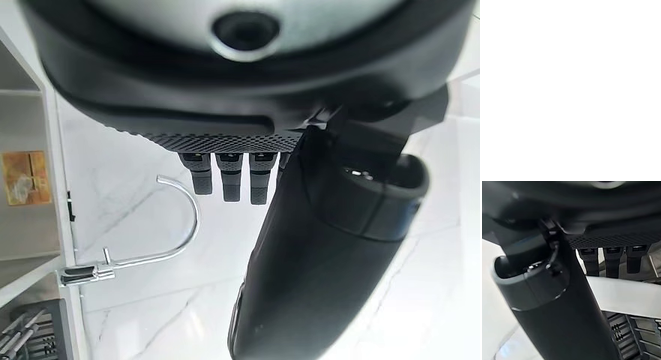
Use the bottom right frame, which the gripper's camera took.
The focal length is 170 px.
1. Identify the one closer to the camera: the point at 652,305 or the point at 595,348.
point at 595,348
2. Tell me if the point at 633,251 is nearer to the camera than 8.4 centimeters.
no
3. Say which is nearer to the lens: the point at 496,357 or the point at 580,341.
point at 580,341
